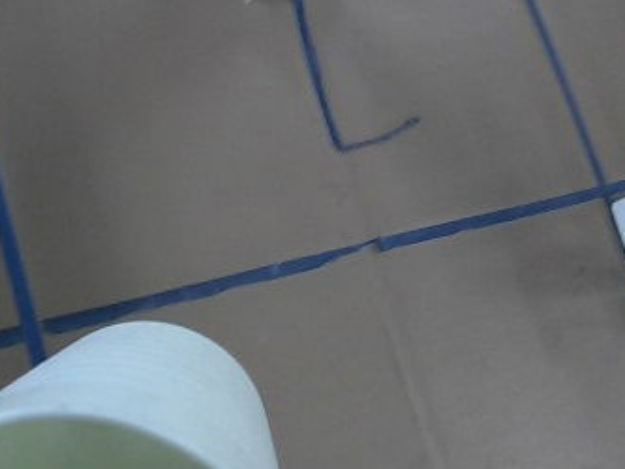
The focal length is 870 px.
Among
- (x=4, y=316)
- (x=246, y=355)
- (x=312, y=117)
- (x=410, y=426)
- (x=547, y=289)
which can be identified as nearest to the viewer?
(x=4, y=316)

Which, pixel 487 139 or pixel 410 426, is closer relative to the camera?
pixel 410 426

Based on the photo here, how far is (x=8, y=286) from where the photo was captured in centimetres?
49.1

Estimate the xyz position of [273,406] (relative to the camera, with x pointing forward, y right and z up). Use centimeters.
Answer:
(54.7, -2.5, -10.9)

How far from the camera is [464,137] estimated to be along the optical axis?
2.283ft

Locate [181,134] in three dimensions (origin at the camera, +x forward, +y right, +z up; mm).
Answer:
(577, -88, 67)

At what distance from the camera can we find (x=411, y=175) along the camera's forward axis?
660mm

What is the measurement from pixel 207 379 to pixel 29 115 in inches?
15.44

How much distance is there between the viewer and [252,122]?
606 millimetres

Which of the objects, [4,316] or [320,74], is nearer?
[4,316]

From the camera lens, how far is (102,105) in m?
0.556

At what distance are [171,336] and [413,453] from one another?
409 millimetres

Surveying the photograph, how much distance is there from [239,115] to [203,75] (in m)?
0.036

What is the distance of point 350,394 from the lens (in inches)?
22.64

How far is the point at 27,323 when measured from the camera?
1.607ft

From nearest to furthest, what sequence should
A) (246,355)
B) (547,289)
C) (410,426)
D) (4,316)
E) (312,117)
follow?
(4,316) → (246,355) → (410,426) → (312,117) → (547,289)

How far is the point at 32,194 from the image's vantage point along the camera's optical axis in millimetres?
516

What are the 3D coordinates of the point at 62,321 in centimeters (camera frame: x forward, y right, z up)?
(50.0, -14.7, -5.1)

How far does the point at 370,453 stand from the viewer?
1.867 ft

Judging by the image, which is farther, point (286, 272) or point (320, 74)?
point (320, 74)

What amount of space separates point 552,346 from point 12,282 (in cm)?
40.1

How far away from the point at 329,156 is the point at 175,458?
43.4 cm

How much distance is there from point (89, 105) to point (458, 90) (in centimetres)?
30.3
